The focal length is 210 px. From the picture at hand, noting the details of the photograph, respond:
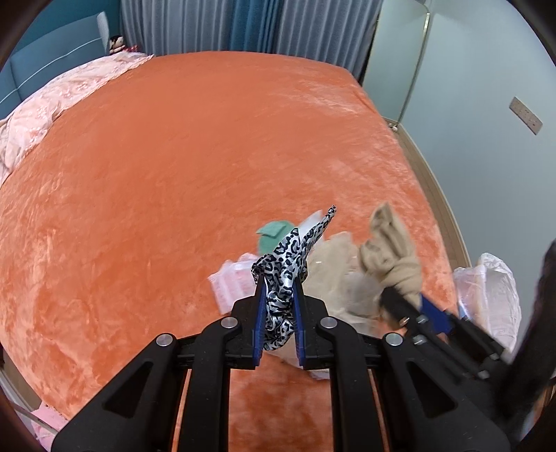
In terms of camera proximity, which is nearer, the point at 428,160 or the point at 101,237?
the point at 101,237

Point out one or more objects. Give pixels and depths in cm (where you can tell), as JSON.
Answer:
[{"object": "pink packet", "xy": [232, 282], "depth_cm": 22.1}, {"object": "orange bed", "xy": [173, 156], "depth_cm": 37.5}, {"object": "white plastic bag", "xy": [490, 288]}, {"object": "pink quilt", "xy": [52, 104]}, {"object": "wood floor strip", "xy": [434, 194], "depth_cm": 121.8}, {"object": "black-and-white leopard-print cloth", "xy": [290, 257], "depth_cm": 11.8}]

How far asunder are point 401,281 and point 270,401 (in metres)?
0.184

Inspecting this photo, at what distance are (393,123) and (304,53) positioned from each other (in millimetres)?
1096

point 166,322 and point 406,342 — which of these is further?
point 166,322

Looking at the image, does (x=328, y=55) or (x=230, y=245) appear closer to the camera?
(x=230, y=245)

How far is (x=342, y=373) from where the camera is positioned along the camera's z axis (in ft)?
0.165

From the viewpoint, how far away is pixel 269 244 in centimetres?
25.3

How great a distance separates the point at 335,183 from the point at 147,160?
0.377 m

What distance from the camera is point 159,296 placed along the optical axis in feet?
0.746

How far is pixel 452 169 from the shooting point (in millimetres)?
1052

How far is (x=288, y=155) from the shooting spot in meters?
0.413

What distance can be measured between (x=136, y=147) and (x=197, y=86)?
397 mm

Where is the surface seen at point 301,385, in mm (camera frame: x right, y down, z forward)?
(26, 178, 191)

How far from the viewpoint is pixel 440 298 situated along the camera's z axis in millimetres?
269

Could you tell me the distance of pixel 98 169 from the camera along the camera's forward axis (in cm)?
33.7

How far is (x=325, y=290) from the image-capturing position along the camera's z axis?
9.07 inches

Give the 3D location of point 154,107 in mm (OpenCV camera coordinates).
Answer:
(-382, -361, 501)
